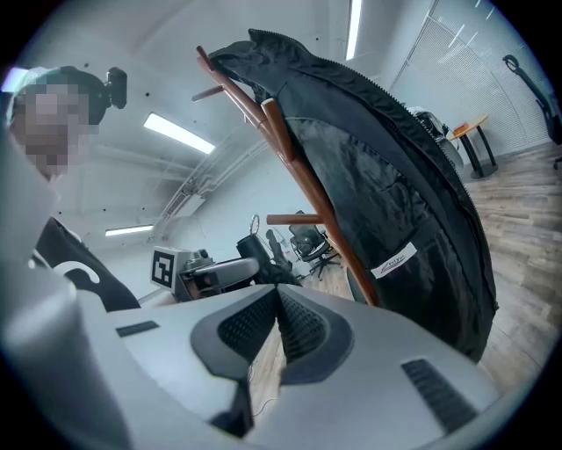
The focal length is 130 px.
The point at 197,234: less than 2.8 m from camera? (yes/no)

no

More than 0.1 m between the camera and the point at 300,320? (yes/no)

no

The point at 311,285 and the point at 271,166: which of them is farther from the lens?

point at 271,166

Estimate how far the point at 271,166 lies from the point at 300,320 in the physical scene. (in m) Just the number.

3.27

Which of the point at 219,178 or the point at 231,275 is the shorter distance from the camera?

point at 231,275

